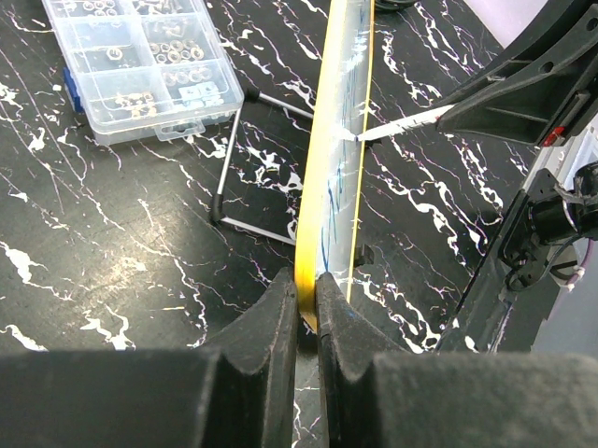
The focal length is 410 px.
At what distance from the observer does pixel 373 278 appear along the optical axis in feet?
1.43

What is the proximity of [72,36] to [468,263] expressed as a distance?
474mm

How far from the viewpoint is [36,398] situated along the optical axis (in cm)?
4.0

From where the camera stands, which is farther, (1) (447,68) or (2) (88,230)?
(1) (447,68)

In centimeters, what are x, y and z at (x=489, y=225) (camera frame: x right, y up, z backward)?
(25.7, -0.2, -53.6)

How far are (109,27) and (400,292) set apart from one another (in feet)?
1.23

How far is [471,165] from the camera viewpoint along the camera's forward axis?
554mm

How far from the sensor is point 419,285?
1.505 ft

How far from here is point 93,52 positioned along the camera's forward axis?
1.064 ft

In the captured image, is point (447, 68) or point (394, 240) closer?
point (394, 240)

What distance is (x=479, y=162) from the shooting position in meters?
0.56

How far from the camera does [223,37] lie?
441mm

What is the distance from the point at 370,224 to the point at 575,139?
19.54 inches

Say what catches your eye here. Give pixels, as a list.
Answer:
- whiteboard (334, 140)
- clear plastic compartment box (143, 65)

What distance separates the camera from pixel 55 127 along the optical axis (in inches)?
13.56

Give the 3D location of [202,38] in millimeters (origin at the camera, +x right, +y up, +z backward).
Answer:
(-87, 168, -368)

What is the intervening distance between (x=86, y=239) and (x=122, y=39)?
0.17 m
